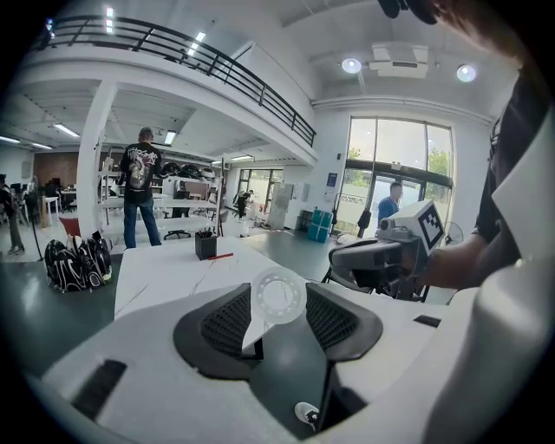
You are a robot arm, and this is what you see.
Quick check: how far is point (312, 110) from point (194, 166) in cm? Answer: From point (312, 110) to point (194, 166) it is 476 cm.
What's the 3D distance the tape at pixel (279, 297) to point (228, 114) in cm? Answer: The 3D distance between the tape at pixel (279, 297) and point (228, 114) comes to 268 cm.
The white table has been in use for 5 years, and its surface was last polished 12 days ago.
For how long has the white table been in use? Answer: For 5 years
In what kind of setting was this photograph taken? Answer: It was taken indoors, in a spacious workshop or office with an upper level behind a railing.
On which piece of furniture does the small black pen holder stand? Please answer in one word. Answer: Table
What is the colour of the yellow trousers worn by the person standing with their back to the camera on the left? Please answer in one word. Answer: Blue
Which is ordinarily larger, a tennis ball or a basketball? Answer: A basketball is ordinarily larger than a tennis ball.
